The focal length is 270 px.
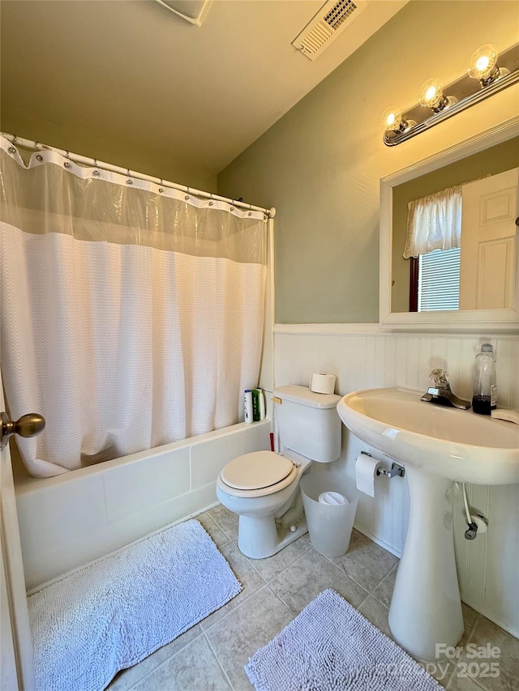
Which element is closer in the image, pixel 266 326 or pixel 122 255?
pixel 122 255

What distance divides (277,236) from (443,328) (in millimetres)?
1161

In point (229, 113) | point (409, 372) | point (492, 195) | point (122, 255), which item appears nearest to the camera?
point (492, 195)

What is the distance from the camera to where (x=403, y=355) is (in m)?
1.16

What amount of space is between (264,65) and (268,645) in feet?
8.00

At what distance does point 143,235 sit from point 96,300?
414mm

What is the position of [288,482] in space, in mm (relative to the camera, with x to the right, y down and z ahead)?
(131, 625, 1226)

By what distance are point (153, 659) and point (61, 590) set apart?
0.53 m

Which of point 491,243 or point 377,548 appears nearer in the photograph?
point 491,243

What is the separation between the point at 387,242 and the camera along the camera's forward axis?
1156 millimetres

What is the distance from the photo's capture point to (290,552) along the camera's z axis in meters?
1.30

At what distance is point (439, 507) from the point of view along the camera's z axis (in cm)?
86

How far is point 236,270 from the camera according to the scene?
1.72 m

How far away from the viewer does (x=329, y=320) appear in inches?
58.3

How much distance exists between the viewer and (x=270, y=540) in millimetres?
1279

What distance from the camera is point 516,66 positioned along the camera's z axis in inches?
32.1

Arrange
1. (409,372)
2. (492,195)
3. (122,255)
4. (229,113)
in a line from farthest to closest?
1. (229,113)
2. (122,255)
3. (409,372)
4. (492,195)

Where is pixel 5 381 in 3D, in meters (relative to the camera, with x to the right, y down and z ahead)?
(-1.04, 0.15, 1.10)

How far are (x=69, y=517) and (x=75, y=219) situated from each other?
135 cm

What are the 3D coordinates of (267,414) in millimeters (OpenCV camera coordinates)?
(53, 478, 1863)

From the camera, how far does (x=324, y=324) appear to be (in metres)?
1.49

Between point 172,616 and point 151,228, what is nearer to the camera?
point 172,616

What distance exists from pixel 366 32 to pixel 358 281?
108cm
